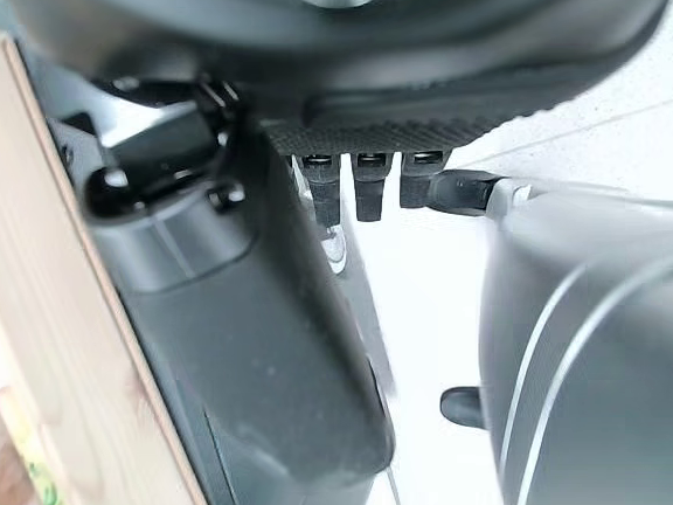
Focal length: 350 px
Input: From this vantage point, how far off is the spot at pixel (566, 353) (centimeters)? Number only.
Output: 12.3
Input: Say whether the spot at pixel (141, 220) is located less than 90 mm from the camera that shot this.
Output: Yes
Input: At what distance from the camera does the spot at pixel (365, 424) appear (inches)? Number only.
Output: 3.9
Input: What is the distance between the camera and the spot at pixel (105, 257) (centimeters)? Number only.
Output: 6.3
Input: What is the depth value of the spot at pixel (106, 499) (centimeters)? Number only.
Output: 23.2
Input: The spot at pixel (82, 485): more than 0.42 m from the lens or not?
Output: No
